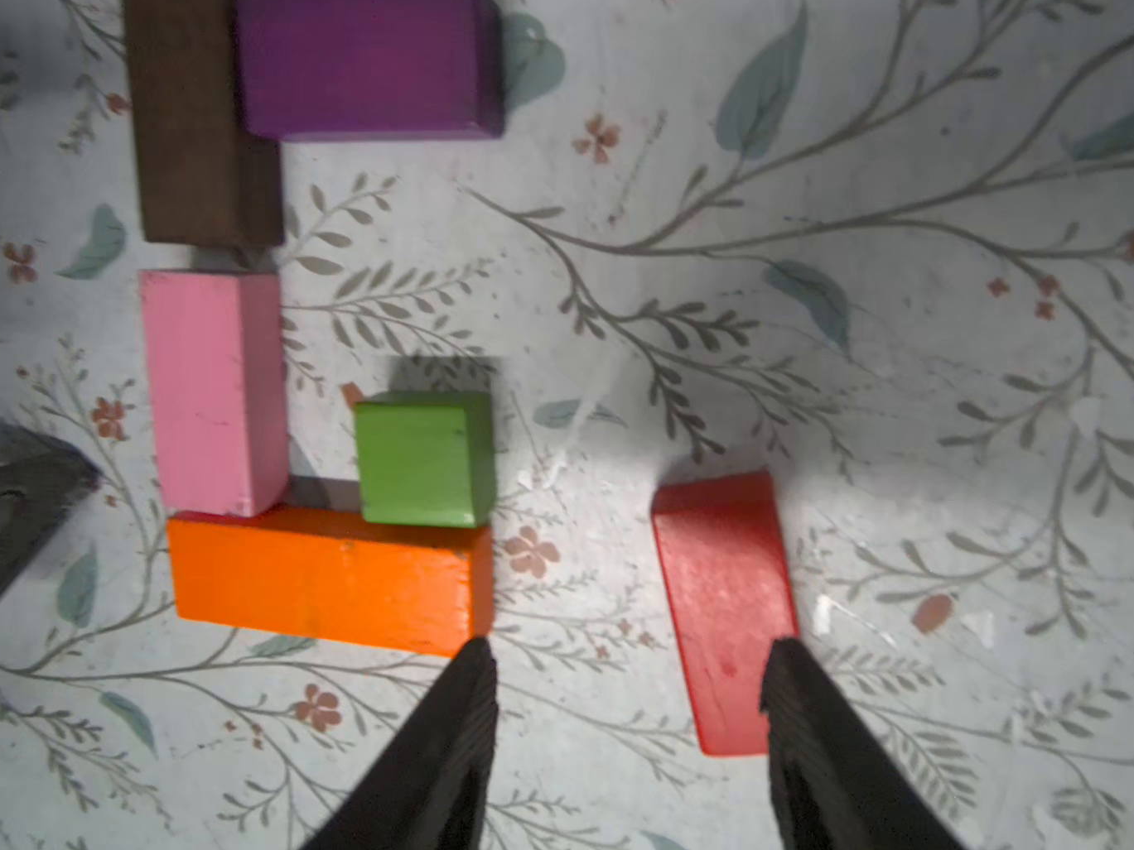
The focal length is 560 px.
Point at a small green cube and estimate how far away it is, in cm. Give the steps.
Pixel: (422, 434)
Endpoints: (358, 459), (494, 459)
Size in the image = 494 − 358 = 136 px
Physical size ≈ 3.3 cm
Distance from the camera = focal length × physical size / size in the image = 560 × 3.3 / 136 = 13.6 cm
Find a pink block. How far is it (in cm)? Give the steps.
Pixel: (212, 317)
Endpoints: (209, 274), (222, 514)
Size in the image = √((222 − 209)² + (514 − 274)²) = 240 px
Physical size ≈ 6.0 cm
Distance from the camera = focal length × physical size / size in the image = 560 × 6.0 / 240 = 14.0 cm
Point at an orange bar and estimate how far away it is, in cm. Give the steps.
Pixel: (306, 573)
Endpoints: (171, 560), (492, 594)
Size in the image = √((492 − 171)² + (594 − 560)²) = 323 px
Physical size ≈ 9.1 cm
Distance from the camera = focal length × physical size / size in the image = 560 × 9.1 / 323 = 15.8 cm
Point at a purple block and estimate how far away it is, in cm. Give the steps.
Pixel: (378, 62)
Endpoints: (241, 66), (501, 59)
Size in the image = √((501 − 241)² + (66 − 59)²) = 260 px
Physical size ≈ 6.1 cm
Distance from the camera = focal length × physical size / size in the image = 560 × 6.1 / 260 = 13.1 cm
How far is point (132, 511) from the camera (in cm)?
17.3
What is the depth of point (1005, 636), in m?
0.134
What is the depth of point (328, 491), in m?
0.161
